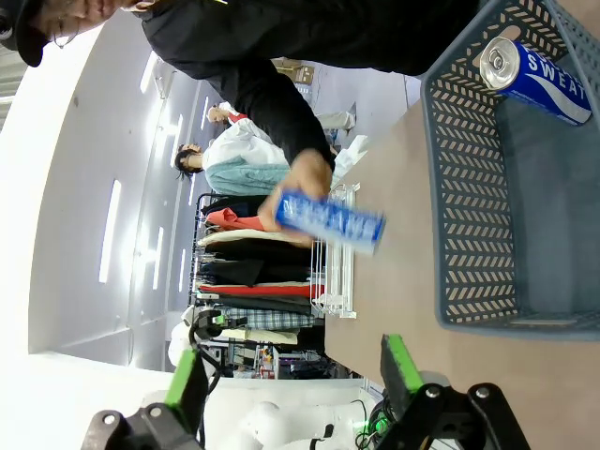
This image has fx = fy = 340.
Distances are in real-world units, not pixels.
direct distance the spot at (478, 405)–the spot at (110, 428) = 10cm.
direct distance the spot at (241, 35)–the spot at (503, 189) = 51cm.
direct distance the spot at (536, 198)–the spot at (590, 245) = 10cm.
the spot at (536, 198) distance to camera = 36cm.
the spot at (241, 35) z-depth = 55cm.
